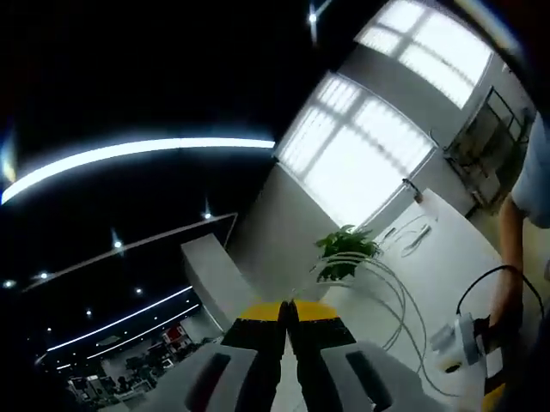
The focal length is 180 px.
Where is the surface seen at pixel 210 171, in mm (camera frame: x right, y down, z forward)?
(-1106, -690, 2531)

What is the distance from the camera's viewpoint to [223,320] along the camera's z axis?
2.43 m

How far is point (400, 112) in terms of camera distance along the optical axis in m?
1.67

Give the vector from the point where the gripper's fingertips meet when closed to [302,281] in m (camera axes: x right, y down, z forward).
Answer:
(0.318, 1.093, 2.980)

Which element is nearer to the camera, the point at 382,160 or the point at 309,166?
the point at 382,160

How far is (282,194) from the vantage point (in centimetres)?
305.5

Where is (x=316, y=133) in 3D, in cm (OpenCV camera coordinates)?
(48.7, -126.0, 251.4)

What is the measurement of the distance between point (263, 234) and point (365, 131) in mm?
2548

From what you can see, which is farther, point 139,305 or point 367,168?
point 139,305

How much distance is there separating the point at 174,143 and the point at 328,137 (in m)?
2.03

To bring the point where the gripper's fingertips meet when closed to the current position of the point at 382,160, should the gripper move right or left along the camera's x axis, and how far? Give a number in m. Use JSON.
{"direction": "right", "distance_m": 1.274}

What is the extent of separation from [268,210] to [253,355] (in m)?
3.27

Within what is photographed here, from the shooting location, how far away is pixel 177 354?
9.022 feet

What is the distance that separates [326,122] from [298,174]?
95.2cm

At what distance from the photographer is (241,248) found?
159.20 inches

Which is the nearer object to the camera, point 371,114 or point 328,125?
point 371,114

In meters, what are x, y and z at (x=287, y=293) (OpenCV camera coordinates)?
(0.061, 1.500, 3.376)

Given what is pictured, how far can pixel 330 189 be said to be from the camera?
258.7 cm

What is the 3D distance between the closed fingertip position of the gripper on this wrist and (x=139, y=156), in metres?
2.38

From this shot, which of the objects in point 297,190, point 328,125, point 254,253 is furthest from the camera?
point 254,253

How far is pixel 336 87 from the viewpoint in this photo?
2.12 m

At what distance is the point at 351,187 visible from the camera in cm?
238.0

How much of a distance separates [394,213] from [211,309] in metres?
3.12

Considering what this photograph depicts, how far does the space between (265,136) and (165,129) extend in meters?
1.52

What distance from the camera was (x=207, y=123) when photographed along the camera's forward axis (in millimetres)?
1874

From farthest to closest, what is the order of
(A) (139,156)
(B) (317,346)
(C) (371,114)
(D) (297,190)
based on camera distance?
(D) (297,190) > (C) (371,114) > (A) (139,156) > (B) (317,346)

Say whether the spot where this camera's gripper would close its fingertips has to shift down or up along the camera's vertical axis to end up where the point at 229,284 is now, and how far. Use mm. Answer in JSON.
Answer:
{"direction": "down", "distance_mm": 1034}
